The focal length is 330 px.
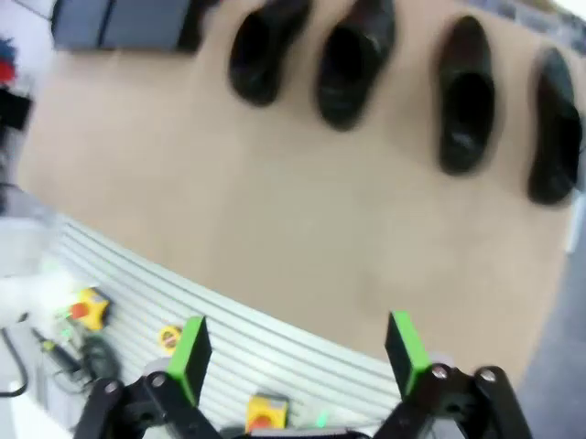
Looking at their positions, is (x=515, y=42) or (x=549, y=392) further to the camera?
(x=549, y=392)

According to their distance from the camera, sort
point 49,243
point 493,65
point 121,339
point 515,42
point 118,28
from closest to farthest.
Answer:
1. point 493,65
2. point 515,42
3. point 118,28
4. point 121,339
5. point 49,243

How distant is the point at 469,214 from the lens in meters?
0.42

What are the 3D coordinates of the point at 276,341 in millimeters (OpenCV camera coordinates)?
(-34, 229, 626)

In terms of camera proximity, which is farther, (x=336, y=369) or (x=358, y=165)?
(x=336, y=369)

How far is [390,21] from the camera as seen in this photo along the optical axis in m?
0.42

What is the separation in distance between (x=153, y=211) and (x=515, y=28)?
710 millimetres

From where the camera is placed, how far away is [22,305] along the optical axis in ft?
1.92

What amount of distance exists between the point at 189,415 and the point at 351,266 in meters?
0.40

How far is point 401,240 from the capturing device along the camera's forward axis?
0.45 metres

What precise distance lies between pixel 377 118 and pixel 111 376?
0.84m

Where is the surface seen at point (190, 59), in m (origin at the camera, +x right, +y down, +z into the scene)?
(-0.188, -0.303, 0.539)

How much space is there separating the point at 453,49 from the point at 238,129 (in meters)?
0.35

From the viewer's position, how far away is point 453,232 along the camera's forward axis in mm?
429

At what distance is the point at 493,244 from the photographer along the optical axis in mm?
414

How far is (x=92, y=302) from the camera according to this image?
0.68 meters

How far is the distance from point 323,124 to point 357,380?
18.39 inches

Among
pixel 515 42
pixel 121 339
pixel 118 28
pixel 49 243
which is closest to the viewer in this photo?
pixel 515 42

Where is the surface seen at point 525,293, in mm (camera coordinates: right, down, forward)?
(341, 100, 399)

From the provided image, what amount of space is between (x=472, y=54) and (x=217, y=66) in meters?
0.41

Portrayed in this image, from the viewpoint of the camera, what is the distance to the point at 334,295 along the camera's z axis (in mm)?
468

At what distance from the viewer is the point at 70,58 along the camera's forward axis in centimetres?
63.2

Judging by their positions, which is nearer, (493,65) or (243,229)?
(493,65)
